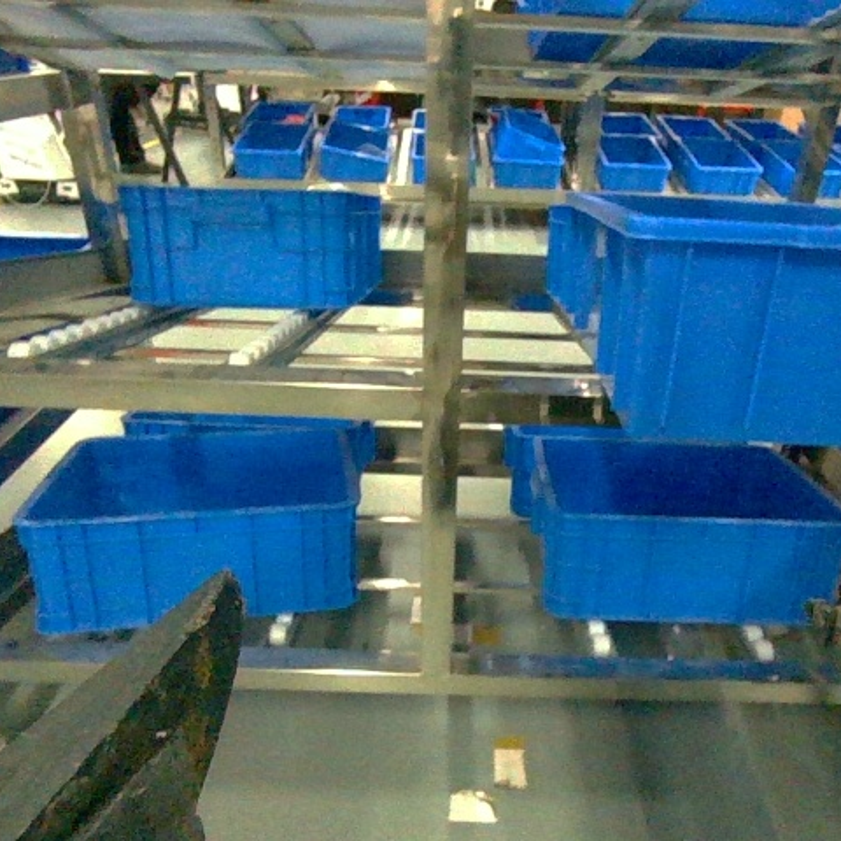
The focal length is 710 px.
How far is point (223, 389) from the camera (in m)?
0.716
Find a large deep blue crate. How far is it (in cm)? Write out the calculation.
Pixel: (242, 246)
Edges: (250, 305), (252, 189)
Size in pixels = √((252 − 250)² + (305 − 189)²) = 116 px
True size ≈ 15.3 cm
Distance from the camera = focal length × true size / size in pixels = 710 × 15.3 / 116 = 93.6 cm
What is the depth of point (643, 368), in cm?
55.4
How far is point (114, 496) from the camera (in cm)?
114.3
